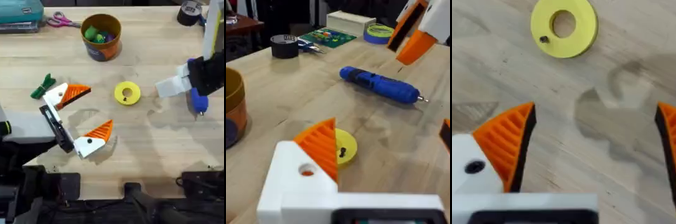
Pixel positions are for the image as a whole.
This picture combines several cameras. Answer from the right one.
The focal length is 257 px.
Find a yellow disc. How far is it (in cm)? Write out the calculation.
Position in the image: (563, 23)
Edges: (530, 23), (597, 23)
Apparent span = 597 - 530 = 67 px
Physical span ≈ 9.0 cm
Depth = focal length * physical span / apparent span = 257 * 9.0 / 67 = 34.5 cm
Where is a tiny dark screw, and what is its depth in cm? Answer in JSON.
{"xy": [544, 39], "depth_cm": 34.1}
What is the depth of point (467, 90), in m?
0.39
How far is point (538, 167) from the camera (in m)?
0.39
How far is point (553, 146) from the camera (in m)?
0.38
